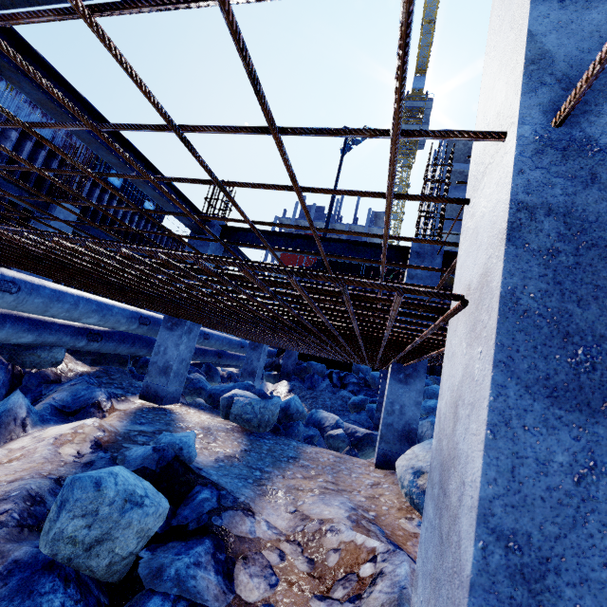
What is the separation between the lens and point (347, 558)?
8.09 feet

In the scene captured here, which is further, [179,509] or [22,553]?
[179,509]

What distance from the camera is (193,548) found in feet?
7.73

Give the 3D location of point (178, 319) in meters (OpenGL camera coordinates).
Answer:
(-2.77, -0.35, -6.75)

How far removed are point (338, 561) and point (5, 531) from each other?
2380 mm

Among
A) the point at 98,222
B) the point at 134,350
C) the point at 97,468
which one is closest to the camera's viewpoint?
the point at 97,468

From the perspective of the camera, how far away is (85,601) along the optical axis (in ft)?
5.65

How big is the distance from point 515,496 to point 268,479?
3.62m

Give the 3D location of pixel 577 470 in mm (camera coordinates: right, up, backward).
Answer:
(632, -387, -701)

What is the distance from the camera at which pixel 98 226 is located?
2.98 m

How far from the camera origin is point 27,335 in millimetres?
6059

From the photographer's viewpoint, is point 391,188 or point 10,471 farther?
point 10,471

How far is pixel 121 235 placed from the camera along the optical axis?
15938 millimetres

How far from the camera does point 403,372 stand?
549cm

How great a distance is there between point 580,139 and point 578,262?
1.24 ft

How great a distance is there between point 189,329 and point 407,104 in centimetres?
5925

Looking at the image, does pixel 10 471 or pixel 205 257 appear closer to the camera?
pixel 205 257

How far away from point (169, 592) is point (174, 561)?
26 cm

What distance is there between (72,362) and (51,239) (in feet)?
25.2

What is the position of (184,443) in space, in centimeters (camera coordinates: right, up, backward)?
(-135, -158, -343)

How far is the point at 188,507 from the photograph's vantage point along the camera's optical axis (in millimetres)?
2871

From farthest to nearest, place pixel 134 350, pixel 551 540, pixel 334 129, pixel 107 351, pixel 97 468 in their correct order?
pixel 134 350, pixel 107 351, pixel 97 468, pixel 334 129, pixel 551 540

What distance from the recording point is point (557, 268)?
2.65ft
